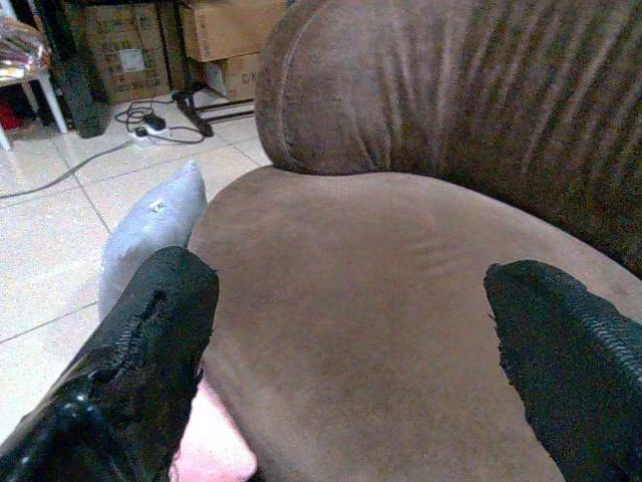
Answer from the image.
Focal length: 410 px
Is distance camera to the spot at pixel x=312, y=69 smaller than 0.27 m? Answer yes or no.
No
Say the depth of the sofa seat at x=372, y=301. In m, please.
0.418 m
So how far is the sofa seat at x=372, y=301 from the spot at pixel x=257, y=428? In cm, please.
16.2 cm
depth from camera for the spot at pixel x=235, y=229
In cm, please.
53.1 cm
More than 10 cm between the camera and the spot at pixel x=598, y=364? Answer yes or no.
No
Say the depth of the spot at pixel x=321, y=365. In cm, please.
36.8 cm
